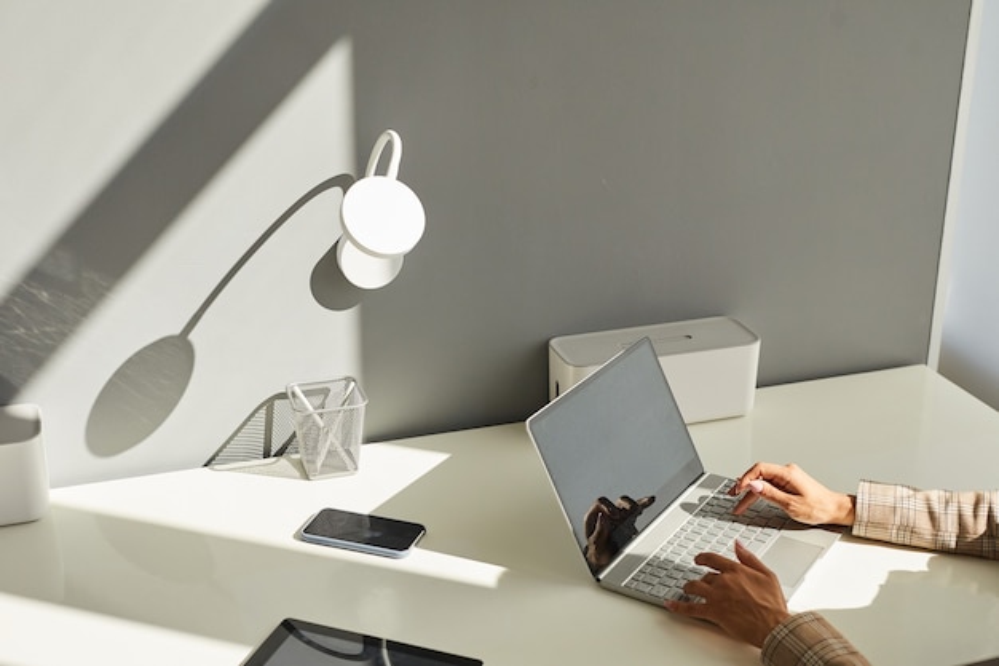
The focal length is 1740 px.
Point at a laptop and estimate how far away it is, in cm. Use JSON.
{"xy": [651, 487], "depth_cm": 216.5}
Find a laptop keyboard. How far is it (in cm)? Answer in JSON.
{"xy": [706, 540], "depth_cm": 211.1}
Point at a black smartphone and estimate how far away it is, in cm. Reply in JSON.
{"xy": [363, 532], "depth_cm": 211.9}
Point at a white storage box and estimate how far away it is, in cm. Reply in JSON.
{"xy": [683, 361], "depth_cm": 239.0}
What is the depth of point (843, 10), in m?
2.397
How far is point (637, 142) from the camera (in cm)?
237.4
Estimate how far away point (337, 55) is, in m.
2.208
